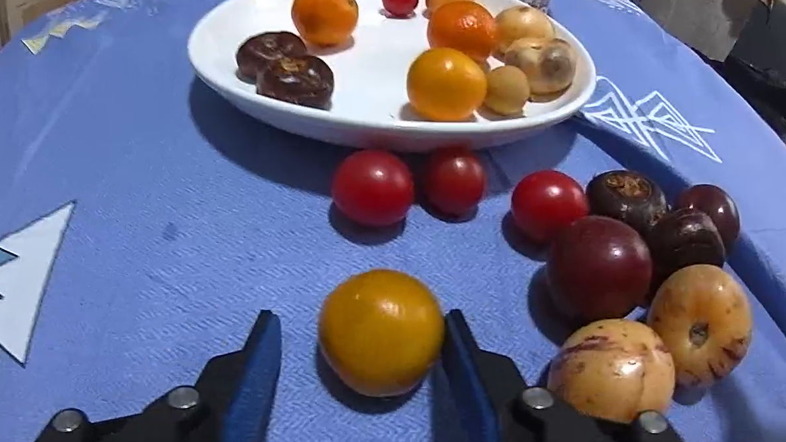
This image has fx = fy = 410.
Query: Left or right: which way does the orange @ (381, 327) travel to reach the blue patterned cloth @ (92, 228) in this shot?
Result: left
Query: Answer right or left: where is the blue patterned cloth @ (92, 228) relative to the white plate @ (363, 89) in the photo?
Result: left
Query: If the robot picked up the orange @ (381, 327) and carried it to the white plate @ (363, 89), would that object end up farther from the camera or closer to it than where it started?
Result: farther
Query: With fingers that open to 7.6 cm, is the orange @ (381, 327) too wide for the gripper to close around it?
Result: No
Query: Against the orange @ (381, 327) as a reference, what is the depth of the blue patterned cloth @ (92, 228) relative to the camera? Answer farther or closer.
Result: farther
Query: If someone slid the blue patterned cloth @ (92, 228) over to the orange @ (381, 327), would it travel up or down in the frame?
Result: down
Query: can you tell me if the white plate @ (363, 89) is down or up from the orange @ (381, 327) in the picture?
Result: up
